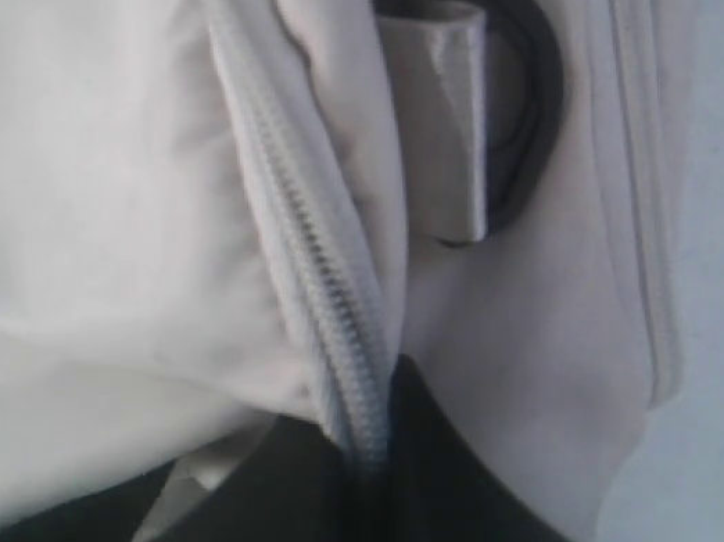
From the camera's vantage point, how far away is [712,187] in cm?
28.6

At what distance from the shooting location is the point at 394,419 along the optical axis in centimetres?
9.5

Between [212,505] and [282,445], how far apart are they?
0.015 m

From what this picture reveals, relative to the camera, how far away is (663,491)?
1.043 feet

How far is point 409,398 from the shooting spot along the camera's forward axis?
0.330 ft

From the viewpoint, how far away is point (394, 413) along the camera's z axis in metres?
0.096

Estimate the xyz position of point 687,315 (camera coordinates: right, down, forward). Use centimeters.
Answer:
(14.0, 1.9, 29.8)

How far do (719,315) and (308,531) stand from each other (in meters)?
0.276

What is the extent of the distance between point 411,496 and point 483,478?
0.010 metres

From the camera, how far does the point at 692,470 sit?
0.314m

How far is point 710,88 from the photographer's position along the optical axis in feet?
0.907

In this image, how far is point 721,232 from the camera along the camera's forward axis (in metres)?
0.289

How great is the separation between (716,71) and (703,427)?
0.503 ft

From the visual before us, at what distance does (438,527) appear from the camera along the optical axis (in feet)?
0.233

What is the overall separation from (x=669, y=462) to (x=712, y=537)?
0.132 feet

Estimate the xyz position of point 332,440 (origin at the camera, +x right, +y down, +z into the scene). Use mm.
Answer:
(-4, 21, 89)

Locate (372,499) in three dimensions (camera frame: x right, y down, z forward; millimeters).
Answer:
(1, 32, 98)
